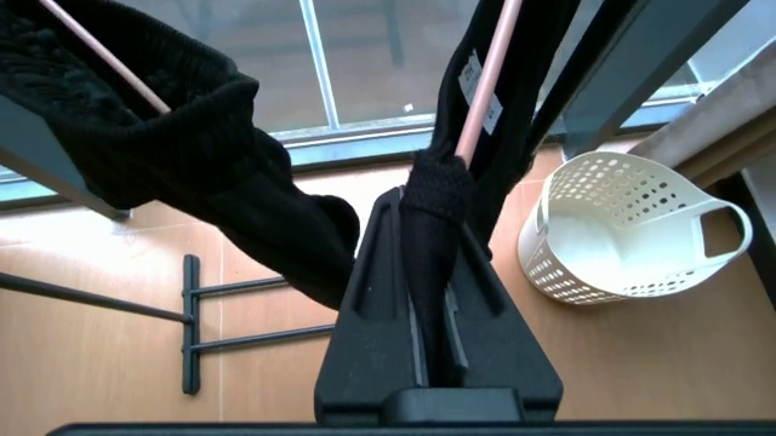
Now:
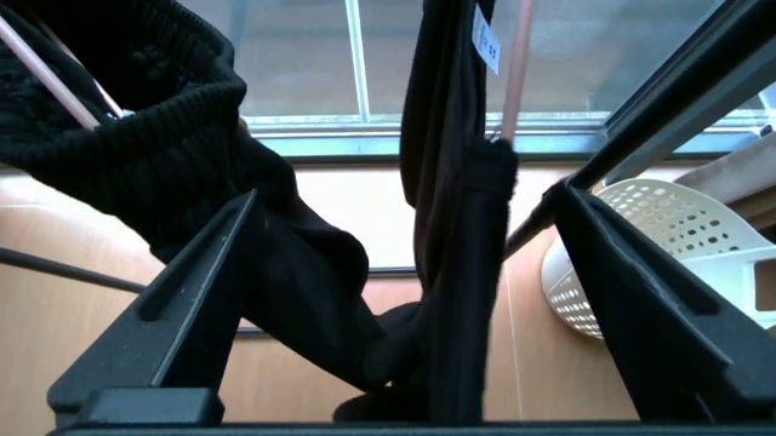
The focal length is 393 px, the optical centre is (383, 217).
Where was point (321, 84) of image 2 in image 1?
[291, 96]
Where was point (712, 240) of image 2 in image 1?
[663, 201]
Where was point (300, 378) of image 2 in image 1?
[302, 379]
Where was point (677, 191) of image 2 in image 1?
[627, 161]
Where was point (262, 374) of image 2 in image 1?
[265, 380]
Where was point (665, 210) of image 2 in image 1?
[620, 179]
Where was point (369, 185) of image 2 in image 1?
[347, 187]
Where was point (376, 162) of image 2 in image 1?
[354, 166]
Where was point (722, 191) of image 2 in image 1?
[667, 157]
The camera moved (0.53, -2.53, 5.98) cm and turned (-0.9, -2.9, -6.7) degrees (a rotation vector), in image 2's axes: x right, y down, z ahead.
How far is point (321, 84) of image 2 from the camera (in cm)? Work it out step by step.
Same point in image 1: (291, 96)
Lens distortion: small
With the camera's turn undone = (291, 96) rotated by (0.9, 2.9, 6.7) degrees = (326, 82)
Shift in x = 326 - 321 = 5 px, too small to triangulate
Depth ~ 116.2 cm
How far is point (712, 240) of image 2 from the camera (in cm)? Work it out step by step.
Same point in image 1: (663, 201)
Lens distortion: small
With the camera's turn undone = (663, 201) rotated by (0.9, 2.9, 6.7) degrees = (694, 229)
Shift in x = 694 - 712 = -18 px
Pixels from centre = 694 - 383 = 311 px
Depth = (focal length * move right - pixels from centre * move ahead) / shift = (393 * 0.53 - 311 * 5.98) / (-18) = (208.29 - 1859.78) / (-18) = -1651.49 / (-18) = 91.7 cm
